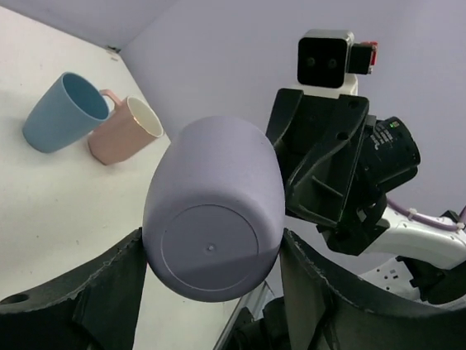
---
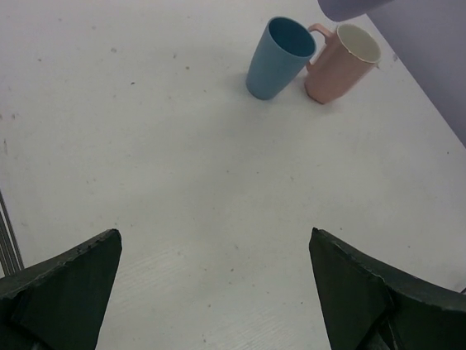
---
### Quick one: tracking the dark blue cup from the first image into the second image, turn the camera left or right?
right

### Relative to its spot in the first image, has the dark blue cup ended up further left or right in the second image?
right

